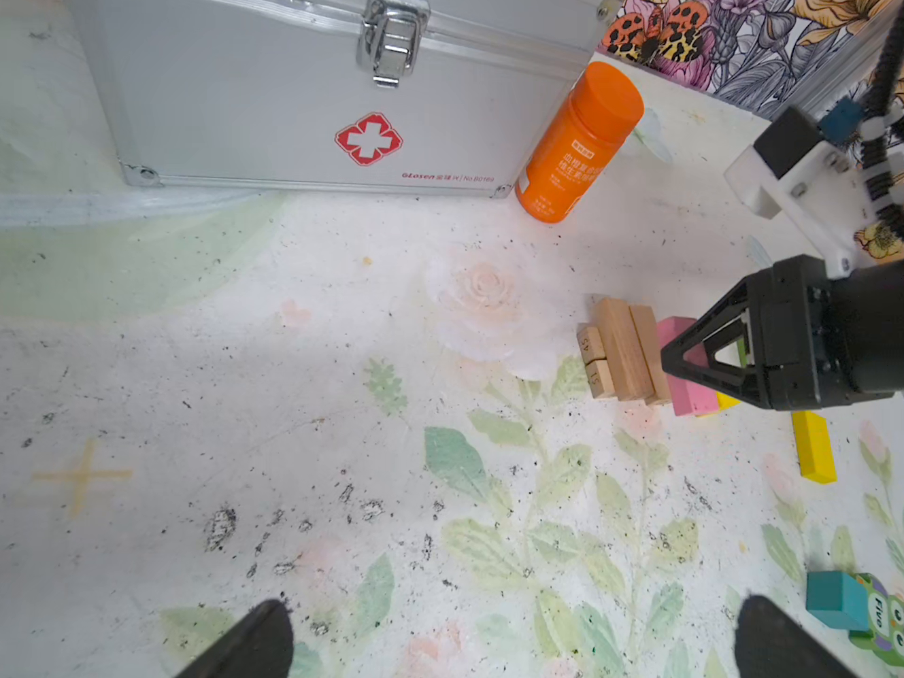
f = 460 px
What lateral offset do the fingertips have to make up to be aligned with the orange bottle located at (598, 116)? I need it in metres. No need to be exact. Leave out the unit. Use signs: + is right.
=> +0.06
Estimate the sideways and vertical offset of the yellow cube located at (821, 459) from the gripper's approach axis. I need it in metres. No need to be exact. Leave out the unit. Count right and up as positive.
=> [+0.29, -0.18]
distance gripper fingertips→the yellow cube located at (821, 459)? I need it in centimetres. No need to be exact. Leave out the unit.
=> 44
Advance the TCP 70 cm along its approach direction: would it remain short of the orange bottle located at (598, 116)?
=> No
